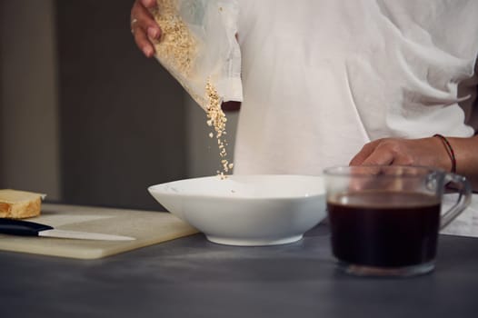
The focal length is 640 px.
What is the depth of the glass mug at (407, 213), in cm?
66.1
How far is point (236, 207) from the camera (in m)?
0.83
